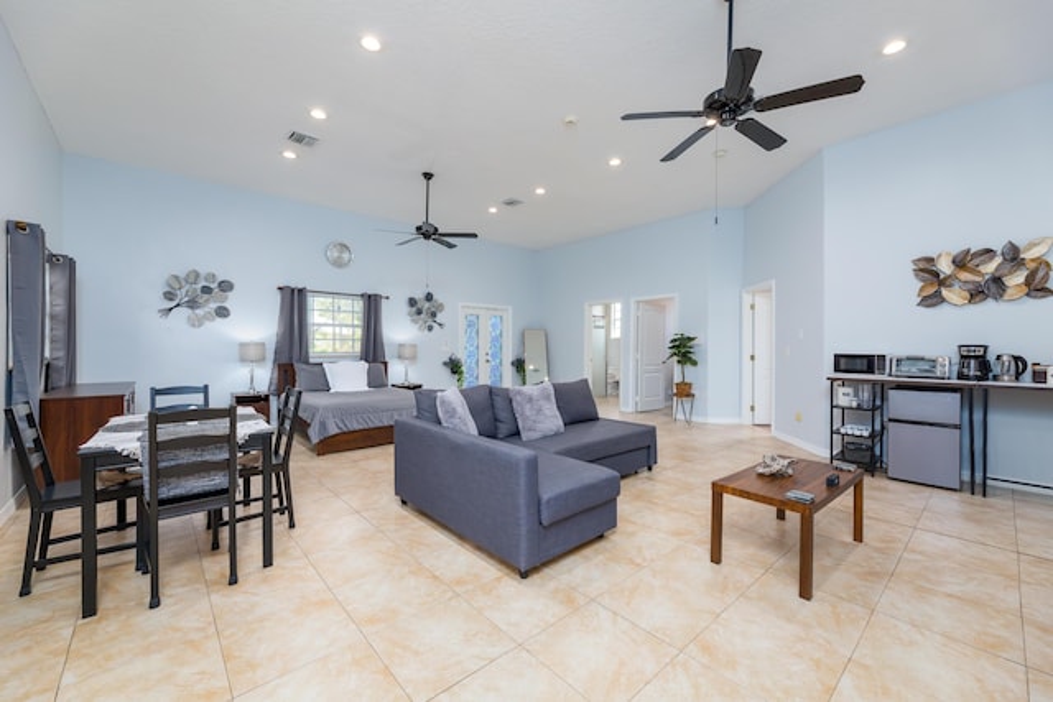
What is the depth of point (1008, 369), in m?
3.598
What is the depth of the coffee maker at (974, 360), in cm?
373.6
